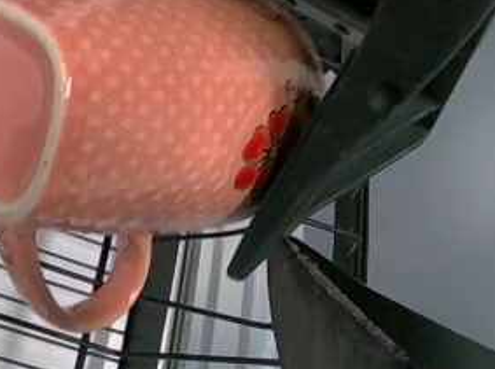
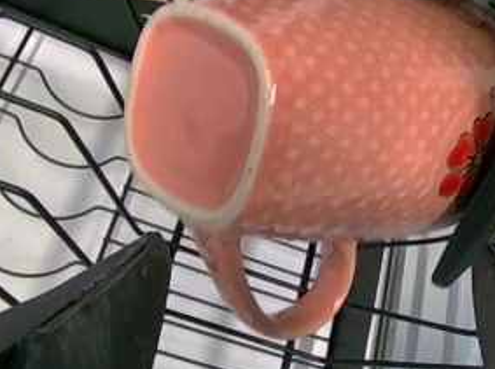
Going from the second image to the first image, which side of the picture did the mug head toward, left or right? left
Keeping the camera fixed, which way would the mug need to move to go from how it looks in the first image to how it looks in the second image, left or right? right
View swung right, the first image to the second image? no
